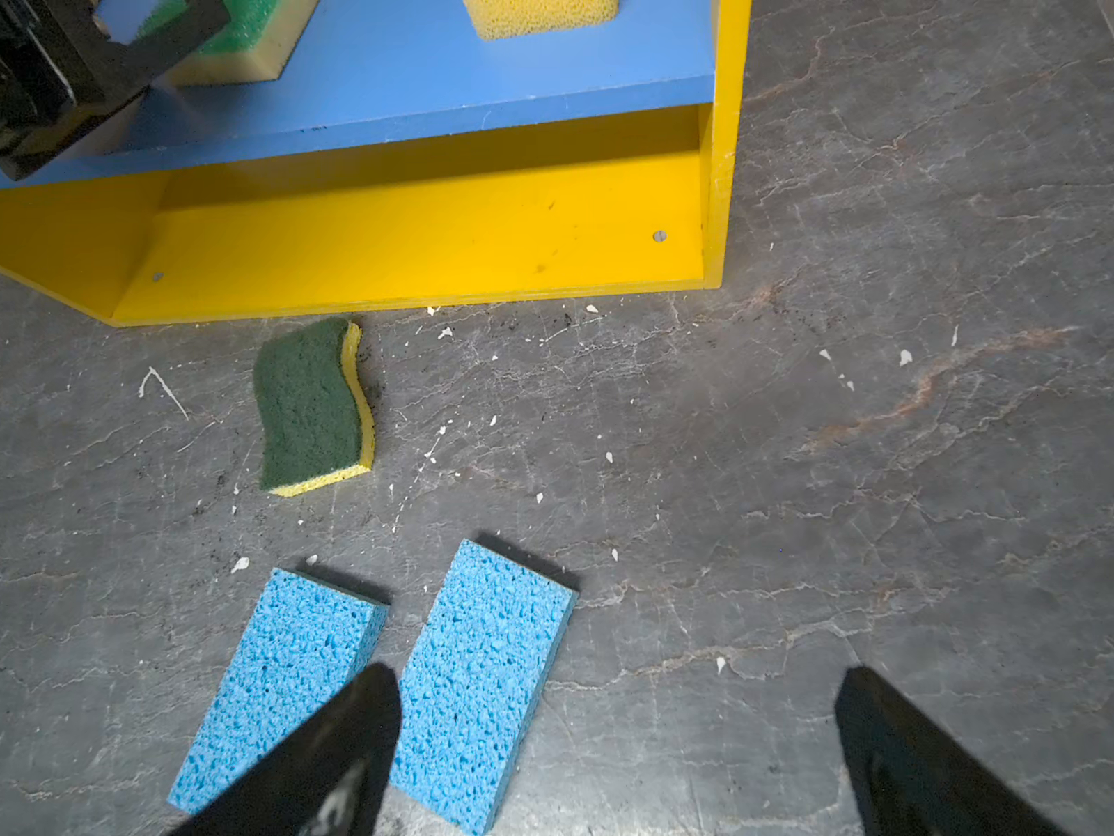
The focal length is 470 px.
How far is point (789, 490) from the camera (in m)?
0.280
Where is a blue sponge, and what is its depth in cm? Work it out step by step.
Pixel: (471, 683)
Opposite edges: (407, 664), (532, 711)
Size in the image = √((532 - 407)² + (711 - 664)²) = 134 px
Physical size ≈ 7.6 cm
Depth = focal length · physical size / size in the image = 470 · 7.6 / 134 = 26.7 cm
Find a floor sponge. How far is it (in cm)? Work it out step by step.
Pixel: (308, 390)
Opposite edges: (308, 326), (318, 486)
Size in the image = √((318 - 308)² + (486 - 326)²) = 160 px
Physical size ≈ 11.3 cm
Depth = focal length · physical size / size in the image = 470 · 11.3 / 160 = 33.2 cm
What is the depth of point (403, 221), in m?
0.373
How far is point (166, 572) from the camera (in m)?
0.319
